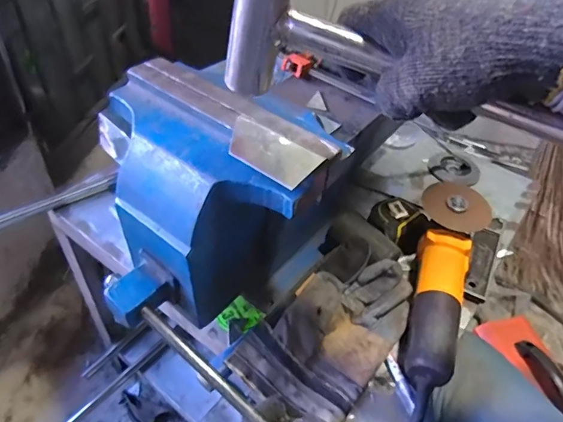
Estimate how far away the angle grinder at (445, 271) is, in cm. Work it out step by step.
Endpoints: (460, 184), (410, 380)
True size ≈ 26.7 cm
Apparent size = √((460 − 410)² + (380 − 184)²) = 202 px
Focal length ≈ 450 px
Distance = focal length × true size / apparent size = 450 × 26.7 / 202 = 59.5 cm
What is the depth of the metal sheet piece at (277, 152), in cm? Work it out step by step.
Endpoints: (234, 122), (319, 166)
True size ≈ 8.8 cm
Apparent size = √((319 − 234)² + (166 − 122)²) = 96 px
Distance = focal length × true size / apparent size = 450 × 8.8 / 96 = 41.3 cm
